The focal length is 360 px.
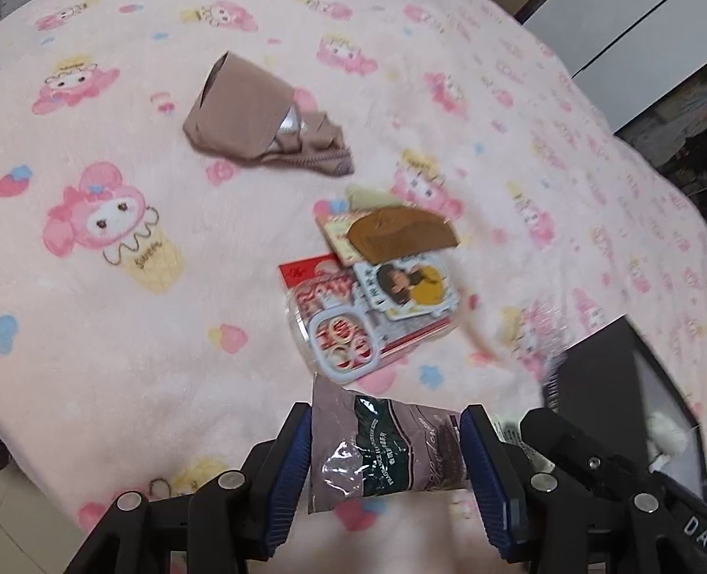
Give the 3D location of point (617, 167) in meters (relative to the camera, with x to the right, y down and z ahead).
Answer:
(0.705, -0.352, 0.754)

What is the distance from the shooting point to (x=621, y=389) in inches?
9.58

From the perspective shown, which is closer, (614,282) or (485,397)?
(485,397)

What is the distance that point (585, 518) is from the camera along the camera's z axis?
0.053 meters

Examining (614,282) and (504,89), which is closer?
(614,282)

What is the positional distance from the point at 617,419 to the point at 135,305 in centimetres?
36.7

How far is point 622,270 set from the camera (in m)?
0.529

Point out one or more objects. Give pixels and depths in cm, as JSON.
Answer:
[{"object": "crinkled mauve foil sachet", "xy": [382, 452], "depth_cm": 10.8}]

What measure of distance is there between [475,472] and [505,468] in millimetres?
13

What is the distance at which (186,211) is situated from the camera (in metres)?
0.234

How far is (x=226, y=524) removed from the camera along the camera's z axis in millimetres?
59

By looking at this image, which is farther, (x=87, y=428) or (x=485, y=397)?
(x=485, y=397)

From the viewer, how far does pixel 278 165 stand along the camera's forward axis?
296 mm

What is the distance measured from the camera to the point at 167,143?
24.1 centimetres

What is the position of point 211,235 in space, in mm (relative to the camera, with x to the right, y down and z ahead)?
(-100, -37, 239)

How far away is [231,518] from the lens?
6.3 centimetres

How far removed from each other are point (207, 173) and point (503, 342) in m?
0.300

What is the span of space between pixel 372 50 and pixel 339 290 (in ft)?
1.181
